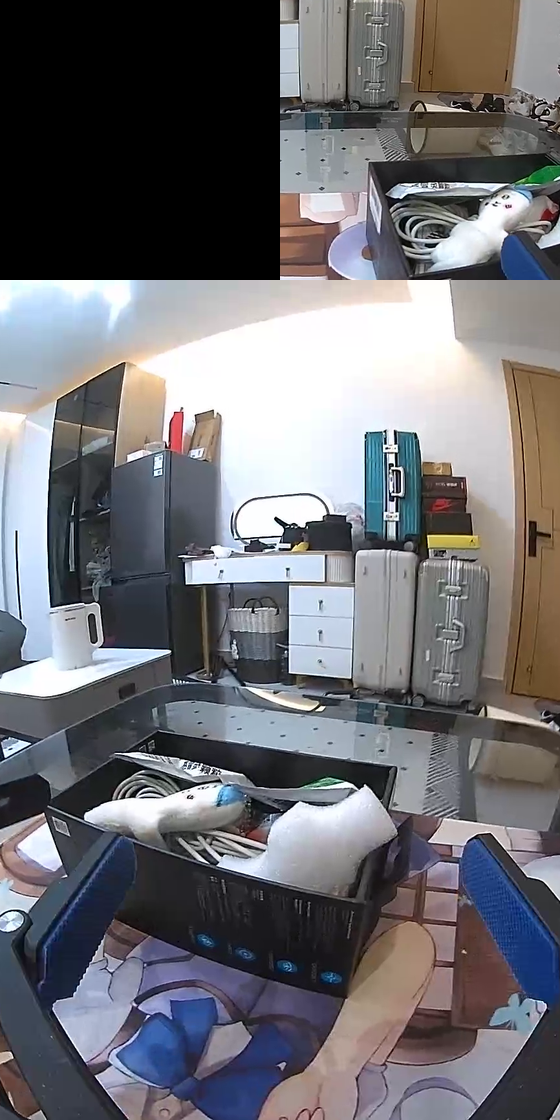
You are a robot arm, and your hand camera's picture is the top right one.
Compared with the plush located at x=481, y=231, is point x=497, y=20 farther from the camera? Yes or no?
yes
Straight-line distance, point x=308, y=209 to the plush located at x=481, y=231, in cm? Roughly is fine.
19cm
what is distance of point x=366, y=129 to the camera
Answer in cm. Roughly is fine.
54cm
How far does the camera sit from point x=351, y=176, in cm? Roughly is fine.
38cm
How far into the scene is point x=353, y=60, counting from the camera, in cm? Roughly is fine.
183cm
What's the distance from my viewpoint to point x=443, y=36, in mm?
2418mm
